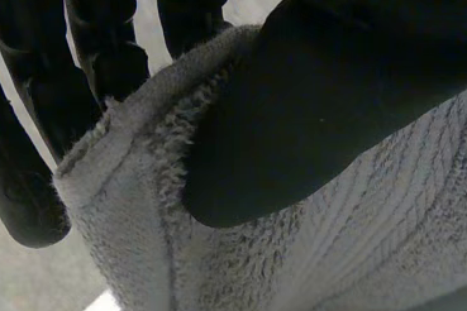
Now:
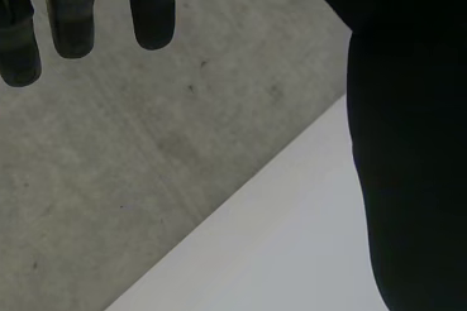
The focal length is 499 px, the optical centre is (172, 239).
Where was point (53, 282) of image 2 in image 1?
[63, 259]
